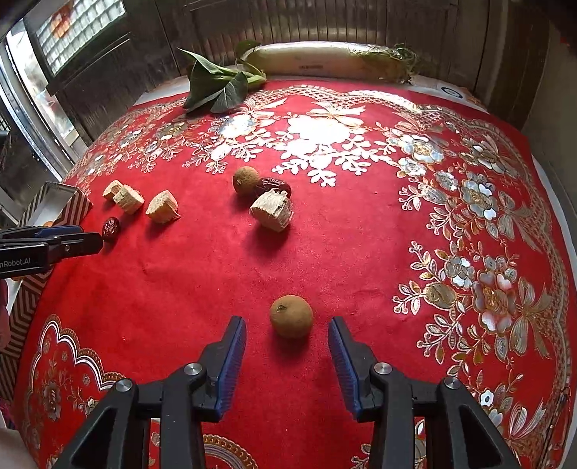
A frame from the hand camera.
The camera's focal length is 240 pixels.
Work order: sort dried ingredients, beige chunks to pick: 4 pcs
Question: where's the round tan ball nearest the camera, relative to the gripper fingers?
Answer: It's on the red cloth, between the two gripper fingers.

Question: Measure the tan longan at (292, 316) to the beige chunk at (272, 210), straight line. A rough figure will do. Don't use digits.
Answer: seven centimetres

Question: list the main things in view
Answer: red floral cloth, round tan balls, beige chunks, dark red wrinkled fruits, green leaves, long pale roll-shaped item, striped box, black grippers

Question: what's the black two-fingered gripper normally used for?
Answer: It's used to grasp and move objects.

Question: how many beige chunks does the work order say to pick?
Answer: 4 pcs

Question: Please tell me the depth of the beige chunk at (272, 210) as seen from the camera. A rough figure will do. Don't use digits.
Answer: sixteen centimetres

